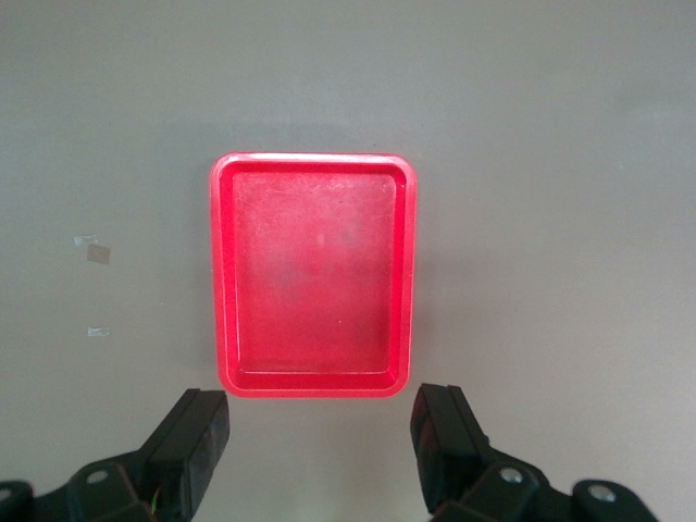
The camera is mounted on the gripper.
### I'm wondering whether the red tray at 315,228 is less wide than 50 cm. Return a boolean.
True

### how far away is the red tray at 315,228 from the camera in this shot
57.3 cm

